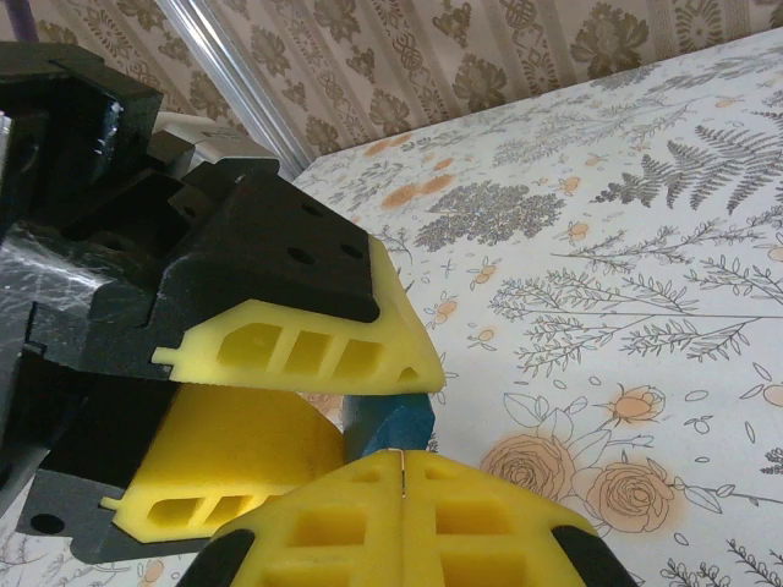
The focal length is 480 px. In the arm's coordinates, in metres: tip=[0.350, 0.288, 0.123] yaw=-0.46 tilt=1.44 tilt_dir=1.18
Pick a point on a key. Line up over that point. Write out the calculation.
Key: pixel (389, 423)
Spot straight below the gripper: below the image
Gap right in the image ≈ -0.004 m
Gap up in the image ≈ 0.016 m
Image right, in the arm's axes = (cos(yaw), sin(yaw)) = (cos(-0.46), sin(-0.46)) = (0.896, -0.444)
Image up, in the arm's axes = (-sin(yaw), cos(yaw)) = (0.444, 0.896)
Move = gap right × image right + gap up × image up = -0.004 × (0.896, -0.444) + 0.016 × (0.444, 0.896) = (0.004, 0.016) m
Target = tip + move = (0.350, 0.288) + (0.004, 0.016) = (0.354, 0.304) m
Distance to move = √(0.004² + 0.016²) = 0.016 m
Lined up before the move (within 0.02 m)? 0.016 < 0.02, so yes
